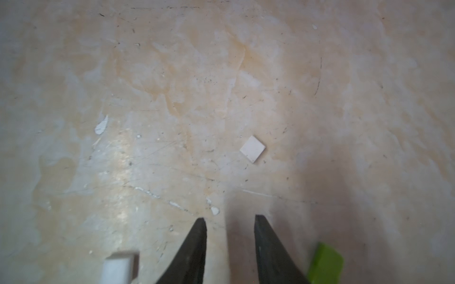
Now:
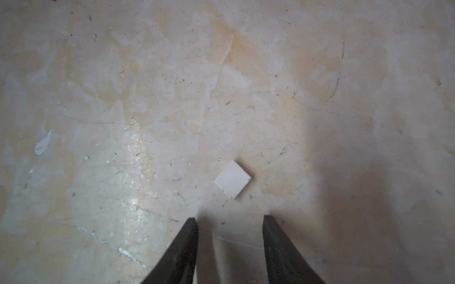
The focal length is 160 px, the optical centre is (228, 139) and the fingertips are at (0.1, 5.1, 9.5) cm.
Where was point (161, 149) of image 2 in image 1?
[197, 130]
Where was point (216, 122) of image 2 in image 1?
[236, 110]
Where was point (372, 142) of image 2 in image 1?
[343, 124]
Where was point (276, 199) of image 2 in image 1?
[282, 163]
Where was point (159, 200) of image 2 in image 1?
[198, 166]
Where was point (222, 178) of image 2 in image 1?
[245, 147]
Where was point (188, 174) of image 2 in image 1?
[218, 147]
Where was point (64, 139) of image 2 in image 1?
[119, 122]
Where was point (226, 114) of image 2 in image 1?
[243, 105]
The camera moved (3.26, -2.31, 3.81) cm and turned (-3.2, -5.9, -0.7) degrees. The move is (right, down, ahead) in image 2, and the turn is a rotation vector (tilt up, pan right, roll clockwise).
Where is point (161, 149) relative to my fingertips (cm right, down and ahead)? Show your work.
In image 1: (197, 130)
Lens distortion: small
With the camera's turn undone = (197, 130) rotated by (3.2, 5.9, 0.7) degrees = (214, 121)
Parallax in x = 214 - 161 = 53 px
Pixels from centre = 214 - 228 = -14 px
Depth = (focal length × move right - pixels from centre × move ahead) / parallax = (160 × 3.26 - (-14) × 3.81) / 53 = (521.6 - (-53.34)) / 53 = 574.94 / 53 = 10.8 cm
Right of the camera = (x - centre x) × depth / focal length = (161 - 228) × 10.8 / 160 = -4.5 cm
Down from the camera = (y - centre y) × depth / focal length = (149 - 139) × 10.8 / 160 = 0.7 cm
From the fingertips = (right, down, depth) - fingertips = (-4.5, 0.7, 10.8) - (0.1, 5.1, 9.5) = (-4.6, -4.4, 1.3) cm
Would closing now pinch that exact spot? no
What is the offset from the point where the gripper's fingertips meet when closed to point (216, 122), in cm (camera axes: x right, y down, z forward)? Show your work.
In image 1: (236, 110)
Lens distortion: small
With the camera's turn undone = (236, 110) rotated by (3.2, 5.9, 0.7) degrees = (253, 100)
Parallax in x = 253 - 216 = 37 px
Pixels from centre = 253 - 228 = 25 px
Depth = (focal length × move right - pixels from centre × move ahead) / parallax = (160 × 3.26 - 25 × 3.81) / 37 = (521.6 - 95.25) / 37 = 426.35 / 37 = 11.5 cm
Right of the camera = (x - centre x) × depth / focal length = (216 - 228) × 11.5 / 160 = -0.9 cm
Down from the camera = (y - centre y) × depth / focal length = (122 - 139) × 11.5 / 160 = -1.2 cm
From the fingertips = (right, down, depth) - fingertips = (-0.9, -1.2, 11.5) - (0.1, 5.1, 9.5) = (-1.0, -6.3, 2.0) cm
Would closing now pinch that exact spot? no
